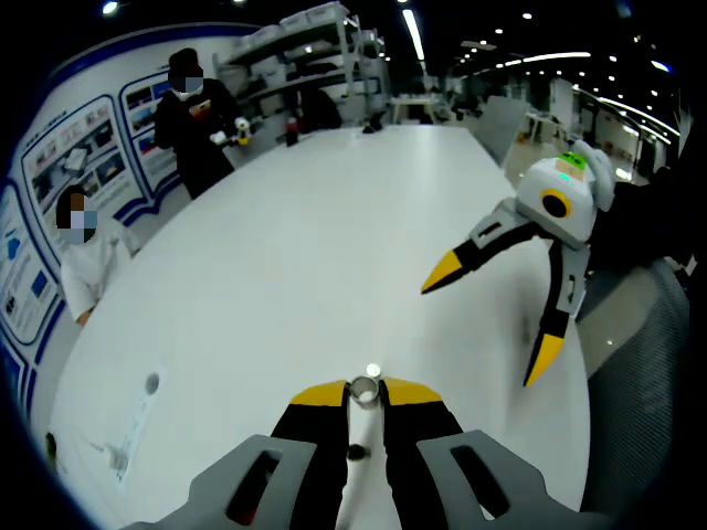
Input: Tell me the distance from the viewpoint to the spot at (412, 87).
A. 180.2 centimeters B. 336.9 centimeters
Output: B.
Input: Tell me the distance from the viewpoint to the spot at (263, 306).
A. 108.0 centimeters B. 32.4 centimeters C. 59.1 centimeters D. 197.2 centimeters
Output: B.
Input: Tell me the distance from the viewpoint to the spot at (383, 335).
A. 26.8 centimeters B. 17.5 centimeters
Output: A.
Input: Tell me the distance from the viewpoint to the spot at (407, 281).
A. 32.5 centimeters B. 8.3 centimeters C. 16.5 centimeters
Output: A.
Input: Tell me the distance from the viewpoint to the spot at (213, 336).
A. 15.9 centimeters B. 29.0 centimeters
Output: B.
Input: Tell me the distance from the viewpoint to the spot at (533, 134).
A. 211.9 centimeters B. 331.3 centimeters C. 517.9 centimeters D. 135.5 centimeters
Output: B.
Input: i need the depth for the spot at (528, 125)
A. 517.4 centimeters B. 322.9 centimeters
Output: B.
